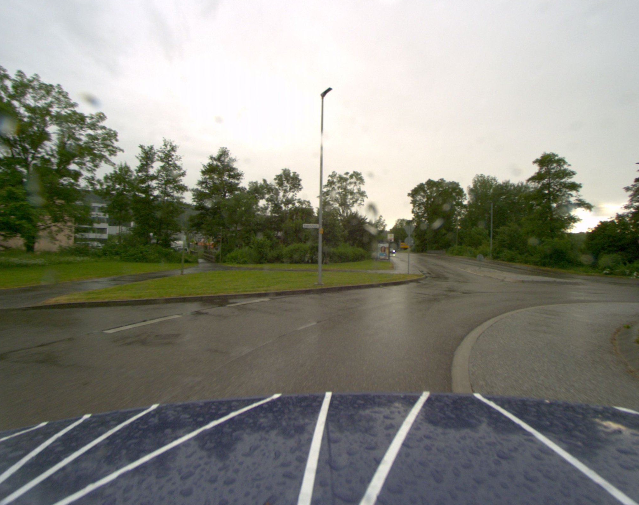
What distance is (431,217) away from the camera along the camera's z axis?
70.8 meters

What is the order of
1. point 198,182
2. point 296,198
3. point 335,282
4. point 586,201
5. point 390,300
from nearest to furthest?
point 390,300
point 335,282
point 586,201
point 198,182
point 296,198

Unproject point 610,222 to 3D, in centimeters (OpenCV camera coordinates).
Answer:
(2755, -290, 2626)

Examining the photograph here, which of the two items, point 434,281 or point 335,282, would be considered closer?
point 335,282

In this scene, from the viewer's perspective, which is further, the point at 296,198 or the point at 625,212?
the point at 296,198

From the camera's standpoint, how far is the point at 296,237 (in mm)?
39572

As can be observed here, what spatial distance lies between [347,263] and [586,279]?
71.3ft

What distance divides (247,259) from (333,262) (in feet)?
30.7

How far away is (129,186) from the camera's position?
3446 centimetres

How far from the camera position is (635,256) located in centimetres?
2446

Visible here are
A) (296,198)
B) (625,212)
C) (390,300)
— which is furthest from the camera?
(296,198)

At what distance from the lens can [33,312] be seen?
27.4 feet

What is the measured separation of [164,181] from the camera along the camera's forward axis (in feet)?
105

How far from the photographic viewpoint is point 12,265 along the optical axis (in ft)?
60.8

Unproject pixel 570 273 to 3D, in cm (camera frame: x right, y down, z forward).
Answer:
(2231, 181, 2490)

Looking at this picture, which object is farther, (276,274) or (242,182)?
(242,182)

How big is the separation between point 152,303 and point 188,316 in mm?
2080

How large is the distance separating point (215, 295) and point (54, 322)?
12.9 feet

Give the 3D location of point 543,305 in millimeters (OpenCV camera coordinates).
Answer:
(7626, 1789, 9565)

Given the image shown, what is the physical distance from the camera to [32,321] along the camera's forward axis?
746 cm

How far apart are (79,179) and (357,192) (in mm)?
40551

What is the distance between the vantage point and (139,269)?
2077 centimetres

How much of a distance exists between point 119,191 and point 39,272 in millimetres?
20539
